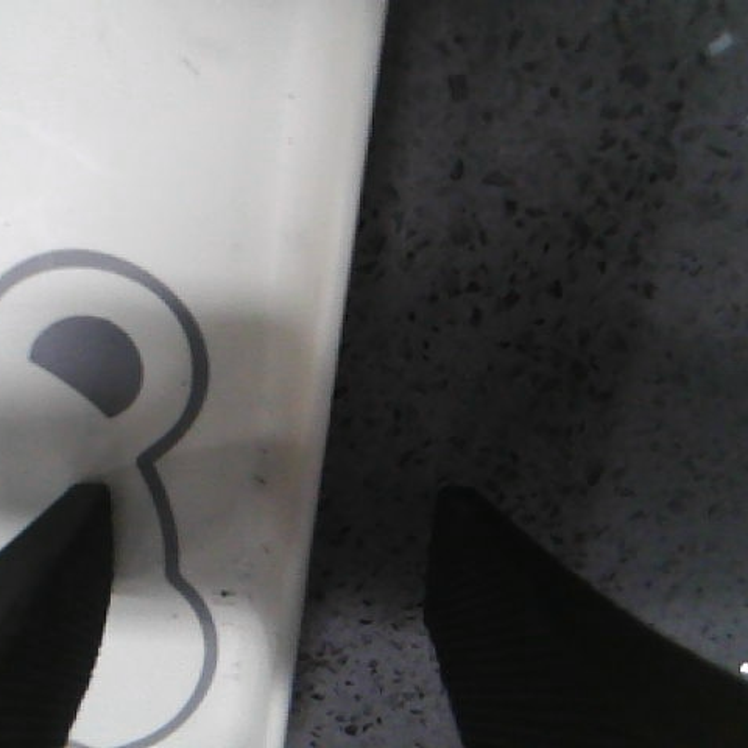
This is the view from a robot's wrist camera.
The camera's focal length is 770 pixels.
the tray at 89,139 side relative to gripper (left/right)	left
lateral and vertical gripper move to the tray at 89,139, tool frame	26 mm to the left, then 60 mm up
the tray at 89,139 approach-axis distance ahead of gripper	8 mm
